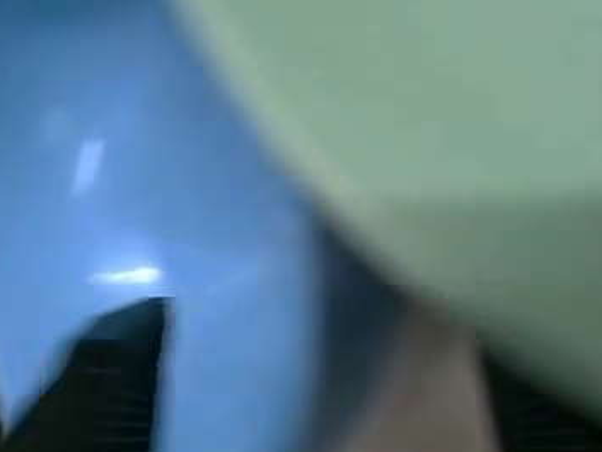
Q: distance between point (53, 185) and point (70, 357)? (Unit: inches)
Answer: 4.7 inches
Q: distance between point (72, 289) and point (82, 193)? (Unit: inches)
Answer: 1.1 inches
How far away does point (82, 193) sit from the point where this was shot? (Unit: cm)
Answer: 18.9 centimetres
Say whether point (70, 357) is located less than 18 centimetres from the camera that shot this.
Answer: yes
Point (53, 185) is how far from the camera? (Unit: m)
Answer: 0.187 metres
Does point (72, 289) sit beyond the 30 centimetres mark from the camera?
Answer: no
